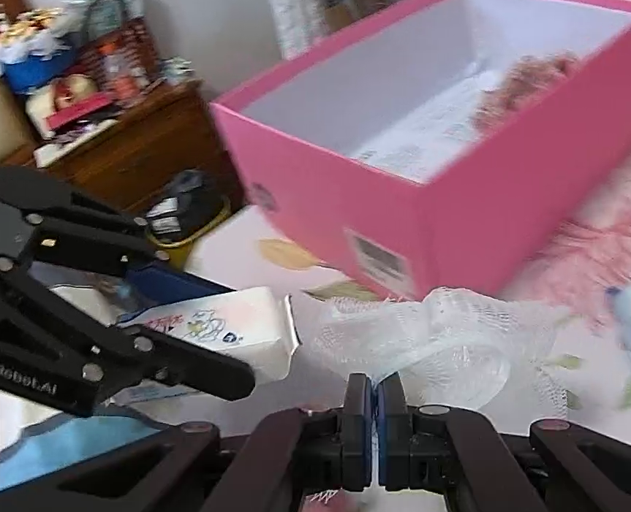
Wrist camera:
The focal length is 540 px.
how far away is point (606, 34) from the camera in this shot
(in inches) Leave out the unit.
14.7
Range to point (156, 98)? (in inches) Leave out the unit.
50.9
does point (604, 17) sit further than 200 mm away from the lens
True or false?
true
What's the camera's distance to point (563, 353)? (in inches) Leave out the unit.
10.6
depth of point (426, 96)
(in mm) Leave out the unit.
504
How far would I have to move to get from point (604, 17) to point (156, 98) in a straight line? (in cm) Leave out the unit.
113.8
